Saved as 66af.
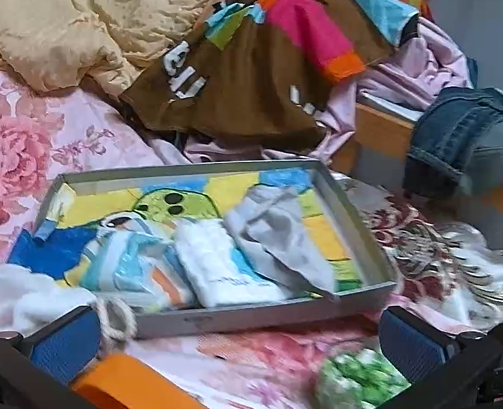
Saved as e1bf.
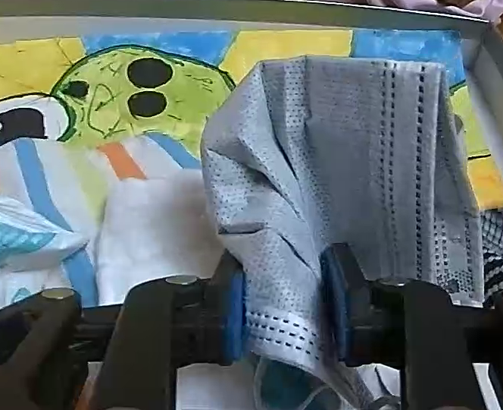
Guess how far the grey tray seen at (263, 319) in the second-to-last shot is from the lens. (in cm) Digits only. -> 36.9
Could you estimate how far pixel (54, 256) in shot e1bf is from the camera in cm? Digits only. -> 18.3
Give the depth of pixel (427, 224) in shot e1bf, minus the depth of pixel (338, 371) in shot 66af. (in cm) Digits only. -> -19.3
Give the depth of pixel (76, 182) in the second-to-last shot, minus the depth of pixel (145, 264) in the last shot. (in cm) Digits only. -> 35.3
